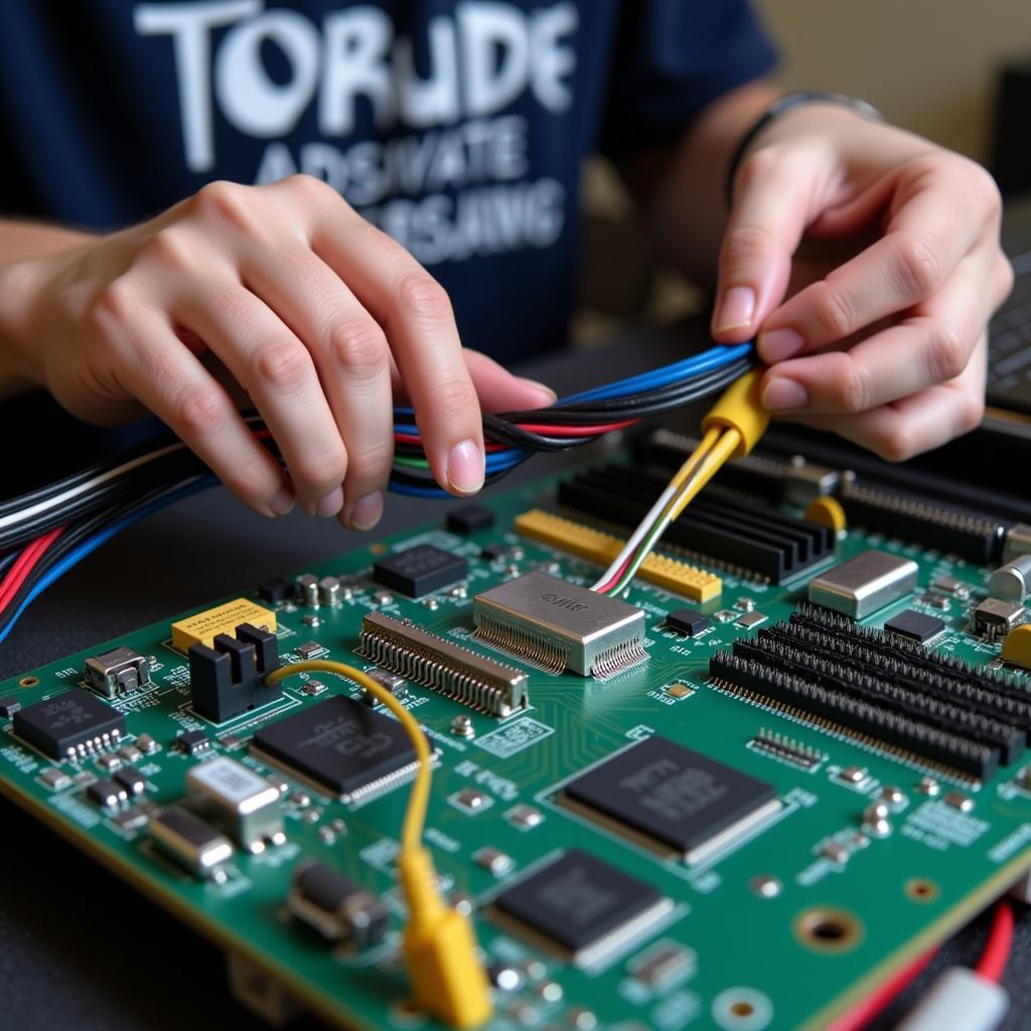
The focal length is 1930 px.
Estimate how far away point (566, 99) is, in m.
0.701
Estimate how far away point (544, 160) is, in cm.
70.7
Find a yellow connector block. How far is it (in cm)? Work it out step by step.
Pixel: (610, 550)
Edge pixels: (516, 517), (722, 591)
Apparent size = √((722 − 516)² + (591 − 517)²) = 219 px
Actual size ≈ 5.1 cm
Depth = focal length × actual size / apparent size = 1930 × 5.1 / 219 = 44.9 cm
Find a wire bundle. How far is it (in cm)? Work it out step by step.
Pixel: (575, 418)
Edge pixels: (393, 473), (752, 361)
Apparent size = √((752 − 393)² + (473 − 361)²) = 376 px
Actual size ≈ 8.6 cm
Depth = focal length × actual size / apparent size = 1930 × 8.6 / 376 = 44.1 cm
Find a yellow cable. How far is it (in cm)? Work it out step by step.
Pixel: (429, 912)
Edge pixels: (351, 669), (469, 1027)
Apparent size = √((469 − 351)² + (1027 − 669)²) = 377 px
Actual size ≈ 6.2 cm
Depth = focal length × actual size / apparent size = 1930 × 6.2 / 377 = 31.7 cm
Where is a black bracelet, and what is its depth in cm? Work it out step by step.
Pixel: (787, 106)
Edge pixels: (730, 160), (864, 100)
Apparent size = √((864 − 730)² + (160 − 100)²) = 147 px
Actual size ≈ 4.4 cm
Depth = focal length × actual size / apparent size = 1930 × 4.4 / 147 = 57.8 cm
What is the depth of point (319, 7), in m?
0.619
